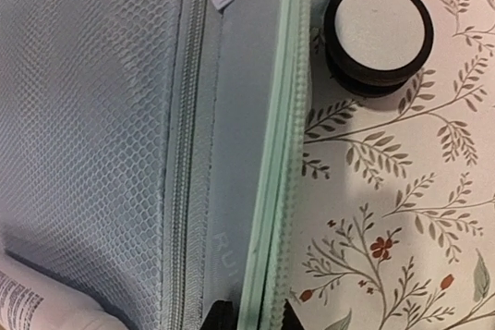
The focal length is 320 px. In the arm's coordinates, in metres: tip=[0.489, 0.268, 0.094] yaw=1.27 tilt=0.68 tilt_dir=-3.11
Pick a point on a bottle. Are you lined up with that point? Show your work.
Bottle: at (54, 319)
Where the gripper would land if it went straight down: (250, 311)
Gap right in the image ≈ -0.092 m
Gap up in the image ≈ -0.018 m
Image right, in the arm's axes = (cos(yaw), sin(yaw)) = (cos(1.27), sin(1.27)) = (0.296, 0.955)
Image up, in the arm's axes = (-sin(yaw), cos(yaw)) = (-0.955, 0.296)
Move = gap right × image right + gap up × image up = -0.092 × (0.296, 0.955) + (-0.018) × (-0.955, 0.296) = (-0.010, -0.093) m
New position = tip + move = (0.489, 0.268) + (-0.010, -0.093) = (0.479, 0.175) m
Distance to move = √((-0.010)² + (-0.093)²) = 0.094 m
Lined up (within 0.02 m)? 0.094 ≥ 0.02, so no
